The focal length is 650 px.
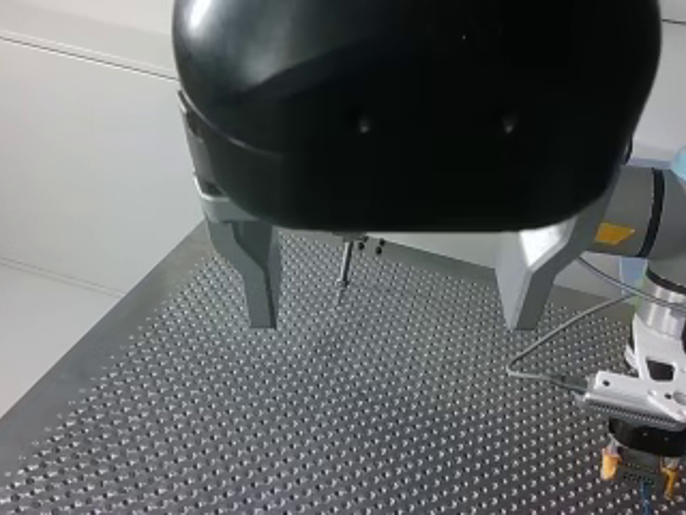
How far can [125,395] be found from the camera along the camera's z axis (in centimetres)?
69.7

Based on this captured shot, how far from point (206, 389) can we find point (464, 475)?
295 mm

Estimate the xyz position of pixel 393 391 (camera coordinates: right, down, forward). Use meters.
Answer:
(0.060, 0.160, 0.770)

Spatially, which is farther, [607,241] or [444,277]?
[444,277]

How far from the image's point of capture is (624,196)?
1.734 ft

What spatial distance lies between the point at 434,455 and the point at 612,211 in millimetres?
322

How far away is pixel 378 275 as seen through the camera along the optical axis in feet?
3.238

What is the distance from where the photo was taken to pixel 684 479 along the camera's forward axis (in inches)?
28.42

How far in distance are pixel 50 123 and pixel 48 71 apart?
0.455 ft

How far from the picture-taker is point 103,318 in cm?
80.1

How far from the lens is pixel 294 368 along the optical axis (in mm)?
779

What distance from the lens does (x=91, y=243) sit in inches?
74.76

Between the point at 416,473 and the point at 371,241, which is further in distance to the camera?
the point at 371,241

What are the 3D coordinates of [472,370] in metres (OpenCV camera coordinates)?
(0.166, 0.144, 0.828)

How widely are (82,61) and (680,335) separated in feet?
4.980

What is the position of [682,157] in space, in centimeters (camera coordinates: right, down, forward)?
(27.6, -8.1, 53.3)

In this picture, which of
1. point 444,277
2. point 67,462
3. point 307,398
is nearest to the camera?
point 67,462

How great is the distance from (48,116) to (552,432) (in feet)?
4.983

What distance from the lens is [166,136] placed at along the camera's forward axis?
1.680 meters

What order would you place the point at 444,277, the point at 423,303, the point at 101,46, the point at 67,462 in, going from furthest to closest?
the point at 101,46
the point at 444,277
the point at 423,303
the point at 67,462

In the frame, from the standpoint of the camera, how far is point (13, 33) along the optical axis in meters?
1.650

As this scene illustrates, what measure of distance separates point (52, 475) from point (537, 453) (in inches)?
19.68

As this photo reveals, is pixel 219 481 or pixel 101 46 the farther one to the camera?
pixel 101 46
